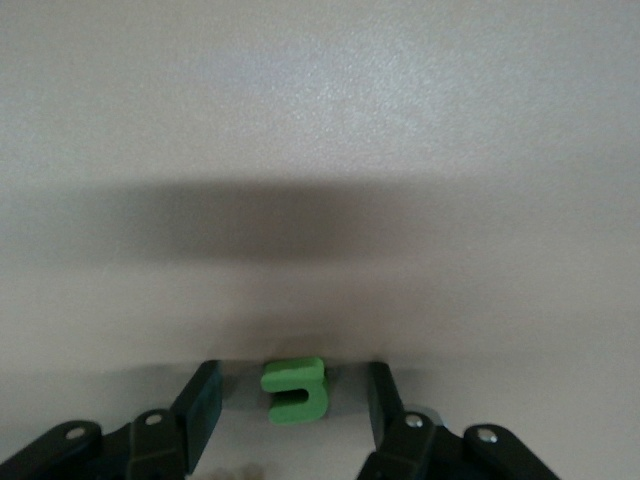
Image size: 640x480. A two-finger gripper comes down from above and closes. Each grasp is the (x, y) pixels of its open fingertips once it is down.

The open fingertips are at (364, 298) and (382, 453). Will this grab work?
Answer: No

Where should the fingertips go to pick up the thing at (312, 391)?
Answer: [[239, 395], [355, 378]]

